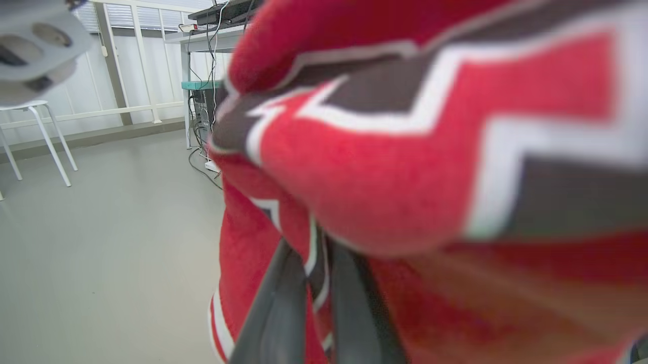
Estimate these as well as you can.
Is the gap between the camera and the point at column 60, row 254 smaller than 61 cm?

No

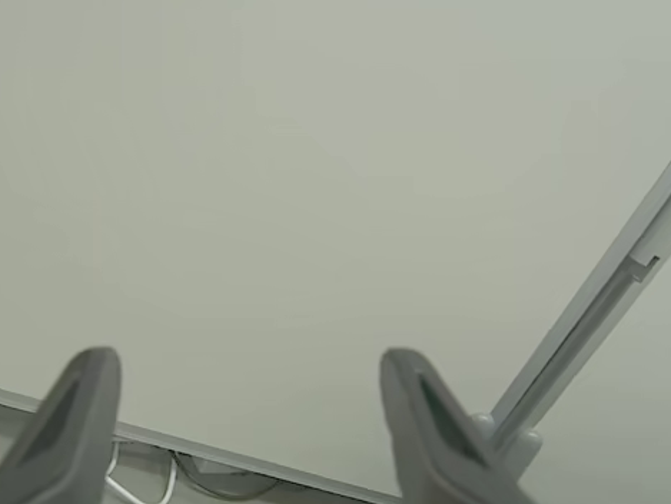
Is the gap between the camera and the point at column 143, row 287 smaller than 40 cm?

No

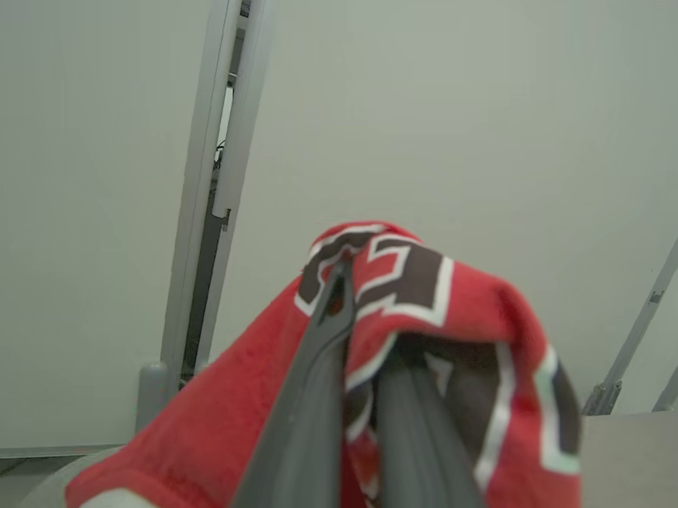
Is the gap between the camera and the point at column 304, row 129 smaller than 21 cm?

No

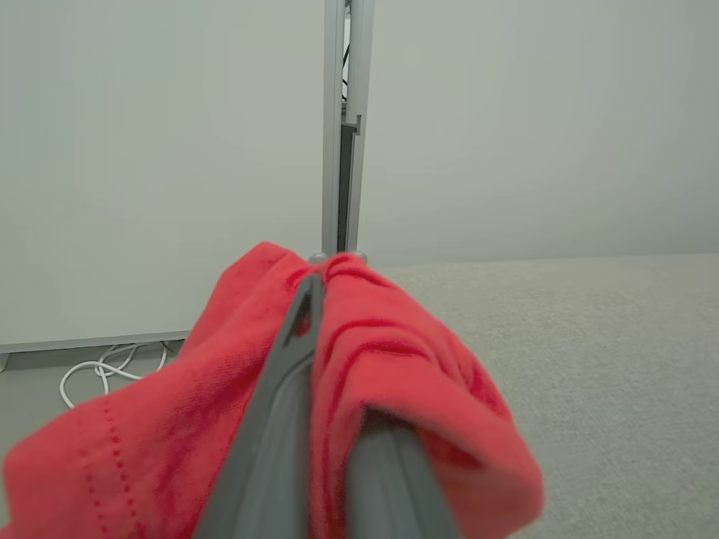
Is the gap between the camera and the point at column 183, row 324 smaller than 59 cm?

No

